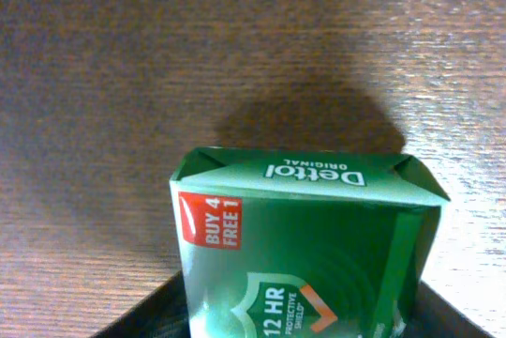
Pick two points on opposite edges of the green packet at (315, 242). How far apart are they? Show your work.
Actual size ≈ 5.1 cm
Endpoints: (179, 242), (431, 242)
Size in pixels = 431 − 179 = 252 px
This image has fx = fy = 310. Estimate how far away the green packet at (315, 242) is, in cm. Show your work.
Distance = focal length × actual size ÷ size in pixels = 310 × 5.1 ÷ 252 = 6.3 cm
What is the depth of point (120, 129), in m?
0.079
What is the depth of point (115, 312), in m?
0.106
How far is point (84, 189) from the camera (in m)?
0.086
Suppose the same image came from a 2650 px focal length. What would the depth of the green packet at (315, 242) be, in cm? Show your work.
Distance = focal length × actual size ÷ size in pixels = 2650 × 5.1 ÷ 252 = 53.6 cm
